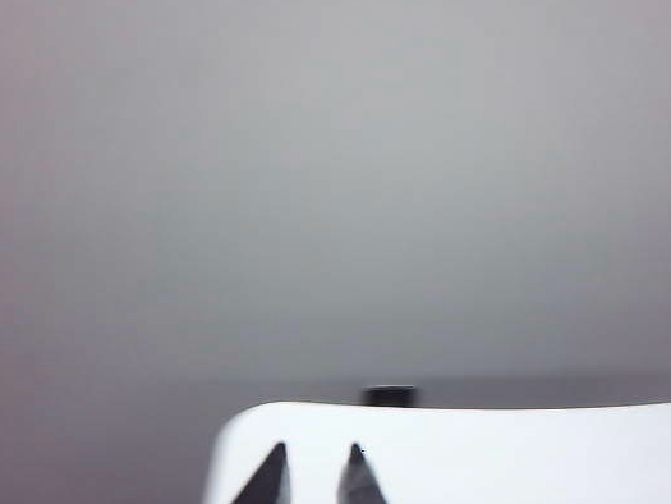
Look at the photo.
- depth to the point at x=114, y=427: 1014 millimetres
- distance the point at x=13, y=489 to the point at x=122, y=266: 515 millimetres
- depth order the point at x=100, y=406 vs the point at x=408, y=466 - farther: The point at x=100, y=406
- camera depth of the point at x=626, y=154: 772 millimetres
